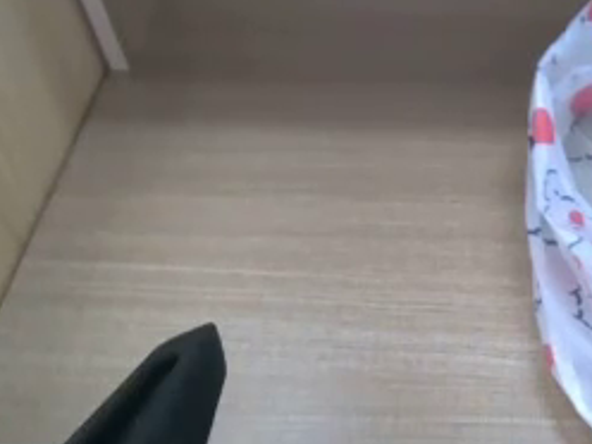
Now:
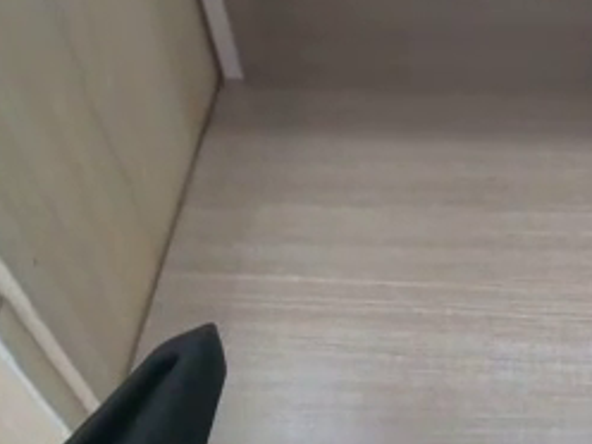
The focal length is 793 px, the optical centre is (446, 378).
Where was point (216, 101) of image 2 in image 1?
[99, 91]
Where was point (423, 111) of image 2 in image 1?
[303, 102]
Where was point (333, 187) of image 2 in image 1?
[202, 177]
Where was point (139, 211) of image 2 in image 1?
out of view
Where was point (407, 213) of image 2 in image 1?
[272, 203]
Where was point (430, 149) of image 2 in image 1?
[305, 140]
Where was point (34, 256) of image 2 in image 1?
out of view
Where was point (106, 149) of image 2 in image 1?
out of view
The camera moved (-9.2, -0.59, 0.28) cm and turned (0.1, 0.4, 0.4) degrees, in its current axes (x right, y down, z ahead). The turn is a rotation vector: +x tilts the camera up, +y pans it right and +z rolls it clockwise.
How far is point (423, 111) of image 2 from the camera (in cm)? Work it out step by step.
Same point in image 1: (303, 102)
Lens distortion: small
With the camera's turn undone = (303, 102) rotated by (-0.1, -0.4, -0.4) degrees = (295, 104)
Parallax in x = 295 − 423 = -128 px
Pixels from centre = 295 − 446 = -151 px
Depth = (focal length × move right − pixels from centre × move ahead) / parallax = (793 × (-9.2) − (-151) × 0.28) / (-128) = (-7295.6 − (-42.28)) / (-128) = -7253.32 / (-128) = 56.7 cm
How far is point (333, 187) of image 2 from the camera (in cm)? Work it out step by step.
Same point in image 1: (202, 177)
Lens distortion: small
With the camera's turn undone = (202, 177) rotated by (-0.1, -0.4, -0.4) degrees = (195, 180)
Parallax in x = 195 − 333 = -138 px
Pixels from centre = 195 − 446 = -251 px
Depth = (focal length × move right − pixels from centre × move ahead) / parallax = (793 × (-9.2) − (-251) × 0.28) / (-138) = (-7295.6 − (-70.28)) / (-138) = -7225.32 / (-138) = 52.4 cm
